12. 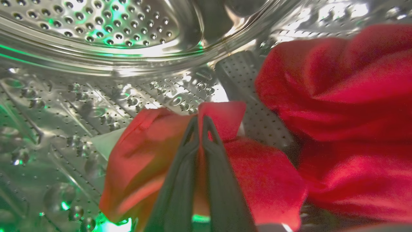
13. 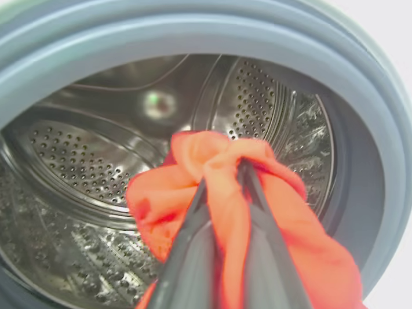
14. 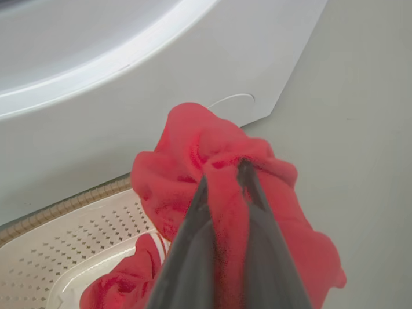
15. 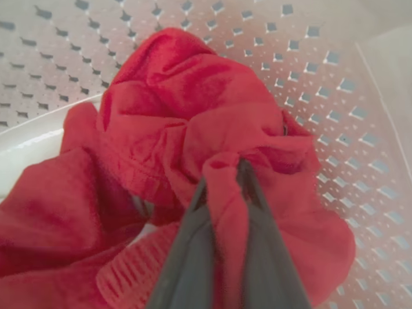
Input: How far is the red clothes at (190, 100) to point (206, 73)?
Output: approx. 0.6 inches
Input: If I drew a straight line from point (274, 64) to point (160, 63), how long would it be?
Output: approx. 2.3 inches
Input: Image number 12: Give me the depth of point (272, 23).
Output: approx. 10.4 inches
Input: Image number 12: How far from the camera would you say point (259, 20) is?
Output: approx. 10.5 inches
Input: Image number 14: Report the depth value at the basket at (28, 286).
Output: approx. 13.3 inches
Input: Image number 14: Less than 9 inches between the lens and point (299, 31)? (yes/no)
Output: no
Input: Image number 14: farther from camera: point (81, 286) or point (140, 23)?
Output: point (81, 286)
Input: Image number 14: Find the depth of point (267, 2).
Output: approx. 10.1 inches
